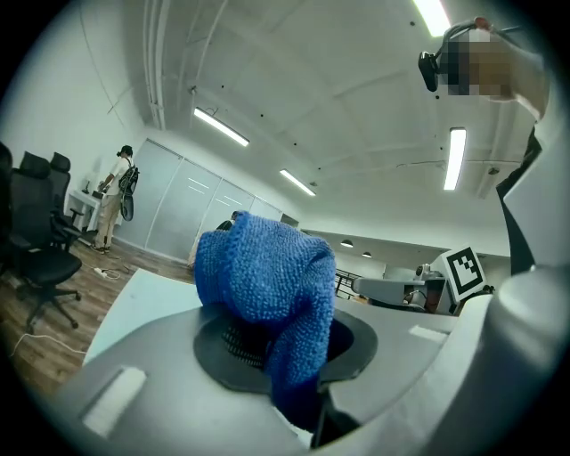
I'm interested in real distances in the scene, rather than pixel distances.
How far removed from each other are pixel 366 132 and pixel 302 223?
3.691 metres

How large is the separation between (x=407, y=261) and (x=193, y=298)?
8593 millimetres

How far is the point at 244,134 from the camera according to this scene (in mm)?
3035

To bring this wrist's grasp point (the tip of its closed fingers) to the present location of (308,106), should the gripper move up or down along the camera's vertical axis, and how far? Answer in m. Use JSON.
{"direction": "up", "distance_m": 2.349}

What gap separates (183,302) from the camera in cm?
53.7

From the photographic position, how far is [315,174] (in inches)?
156.24

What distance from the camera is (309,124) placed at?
2470mm

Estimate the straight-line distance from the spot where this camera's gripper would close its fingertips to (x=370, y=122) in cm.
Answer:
312.2

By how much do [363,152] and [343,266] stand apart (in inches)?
243.94

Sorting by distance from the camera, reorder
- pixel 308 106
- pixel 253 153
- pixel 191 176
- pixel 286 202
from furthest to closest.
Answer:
pixel 286 202, pixel 253 153, pixel 191 176, pixel 308 106

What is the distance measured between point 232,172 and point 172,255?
8.615 ft

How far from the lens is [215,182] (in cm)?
315.0

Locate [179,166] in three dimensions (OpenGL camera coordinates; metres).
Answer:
(-2.480, 1.386, -2.530)

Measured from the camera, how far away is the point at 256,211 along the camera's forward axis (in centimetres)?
399.3

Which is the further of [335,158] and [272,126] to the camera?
[335,158]

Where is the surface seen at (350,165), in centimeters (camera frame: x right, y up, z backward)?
(176.2, 164.0, -323.9)

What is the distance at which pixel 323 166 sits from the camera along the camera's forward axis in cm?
370.3

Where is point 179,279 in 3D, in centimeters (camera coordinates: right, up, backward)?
(-192.0, -97.4, -198.1)

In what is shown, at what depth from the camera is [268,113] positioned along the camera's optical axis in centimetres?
244.9

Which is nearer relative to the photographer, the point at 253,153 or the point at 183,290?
the point at 183,290

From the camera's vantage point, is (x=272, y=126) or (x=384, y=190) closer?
(x=272, y=126)

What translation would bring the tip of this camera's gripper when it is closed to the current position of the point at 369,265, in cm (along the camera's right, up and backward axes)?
(496.3, -232.1, -691.7)

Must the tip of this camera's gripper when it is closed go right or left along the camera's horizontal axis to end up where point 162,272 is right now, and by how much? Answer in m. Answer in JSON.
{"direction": "left", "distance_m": 2.252}

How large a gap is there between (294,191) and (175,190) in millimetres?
3803

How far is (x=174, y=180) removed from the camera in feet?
8.190

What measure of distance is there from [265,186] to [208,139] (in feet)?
6.991

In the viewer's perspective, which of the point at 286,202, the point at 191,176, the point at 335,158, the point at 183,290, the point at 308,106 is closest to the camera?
the point at 183,290
